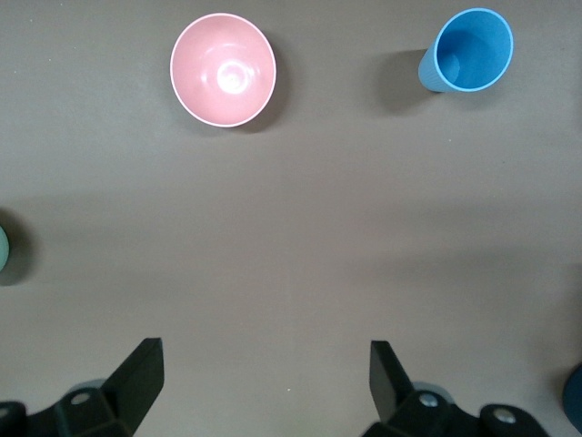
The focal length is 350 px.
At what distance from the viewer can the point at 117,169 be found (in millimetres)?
535

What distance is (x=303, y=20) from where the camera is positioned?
0.47 metres

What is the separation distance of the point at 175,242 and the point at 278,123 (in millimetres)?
245

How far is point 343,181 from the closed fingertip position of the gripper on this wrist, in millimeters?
384

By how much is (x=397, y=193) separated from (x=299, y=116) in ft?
0.60

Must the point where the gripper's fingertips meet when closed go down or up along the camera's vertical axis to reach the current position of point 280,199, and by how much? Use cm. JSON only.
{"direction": "up", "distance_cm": 9.0}

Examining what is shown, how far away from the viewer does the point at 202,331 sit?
587 millimetres

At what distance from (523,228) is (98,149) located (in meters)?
0.65

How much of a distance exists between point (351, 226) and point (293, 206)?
3.67 inches

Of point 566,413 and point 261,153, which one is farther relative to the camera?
point 566,413

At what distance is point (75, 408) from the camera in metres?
0.10

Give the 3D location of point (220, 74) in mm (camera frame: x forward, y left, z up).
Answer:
(485, 101, 201)

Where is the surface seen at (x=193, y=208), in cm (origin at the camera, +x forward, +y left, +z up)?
(54.1, 15.4, 1.8)

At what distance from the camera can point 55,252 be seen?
22.44 inches

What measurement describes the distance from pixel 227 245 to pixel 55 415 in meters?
0.45

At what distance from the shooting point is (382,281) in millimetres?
551

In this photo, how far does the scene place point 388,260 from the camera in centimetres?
54.3

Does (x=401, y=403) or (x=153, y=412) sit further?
(x=153, y=412)

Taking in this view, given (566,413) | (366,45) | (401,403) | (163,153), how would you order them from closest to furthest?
(401,403) → (366,45) → (163,153) → (566,413)

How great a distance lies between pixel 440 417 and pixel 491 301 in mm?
531

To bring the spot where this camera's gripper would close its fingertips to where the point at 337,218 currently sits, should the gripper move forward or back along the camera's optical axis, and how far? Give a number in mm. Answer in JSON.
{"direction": "forward", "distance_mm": 369}

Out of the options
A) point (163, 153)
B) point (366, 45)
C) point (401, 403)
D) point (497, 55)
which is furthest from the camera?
point (163, 153)

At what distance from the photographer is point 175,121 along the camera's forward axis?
20.25 inches

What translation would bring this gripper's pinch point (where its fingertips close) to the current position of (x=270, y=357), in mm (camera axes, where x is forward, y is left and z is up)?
(427, 28, -171)

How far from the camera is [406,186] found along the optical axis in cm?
51.7

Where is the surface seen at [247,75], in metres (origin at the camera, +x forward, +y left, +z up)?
(0.485, 0.063, 0.200)

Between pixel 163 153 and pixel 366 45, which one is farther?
pixel 163 153
